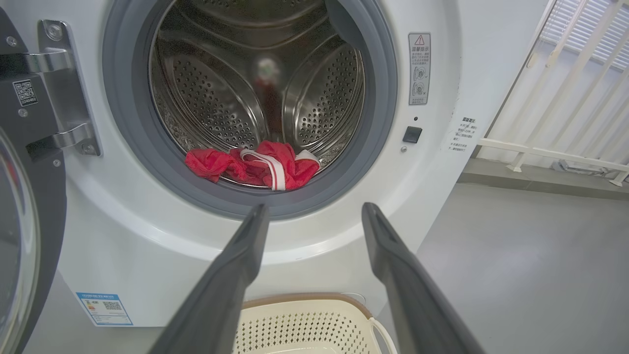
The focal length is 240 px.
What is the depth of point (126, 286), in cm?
39.8
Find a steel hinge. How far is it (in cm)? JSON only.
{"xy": [64, 88], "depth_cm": 23.2}
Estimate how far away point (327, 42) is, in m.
0.560
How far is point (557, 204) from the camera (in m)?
1.392
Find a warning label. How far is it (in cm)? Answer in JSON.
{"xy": [419, 68], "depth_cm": 28.9}
